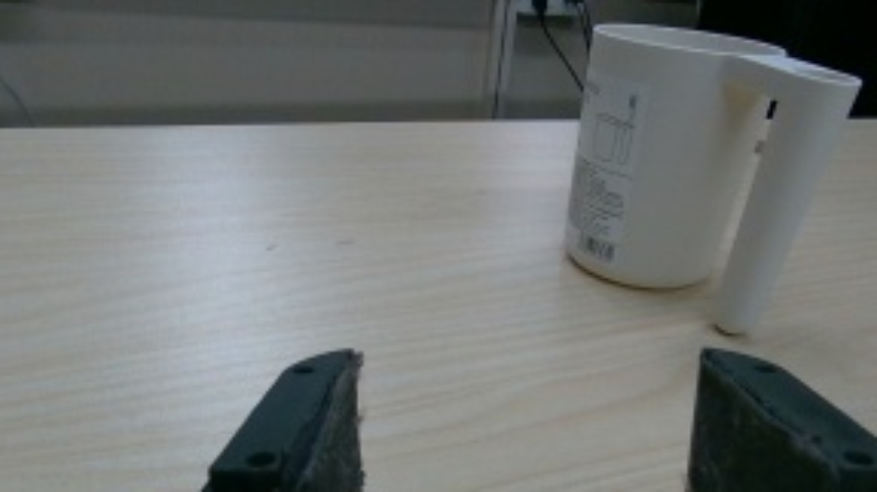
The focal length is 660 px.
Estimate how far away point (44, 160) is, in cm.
34.1
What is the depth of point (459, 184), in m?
0.373
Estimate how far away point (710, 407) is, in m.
0.096
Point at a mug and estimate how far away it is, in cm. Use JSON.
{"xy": [682, 84], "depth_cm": 23.1}
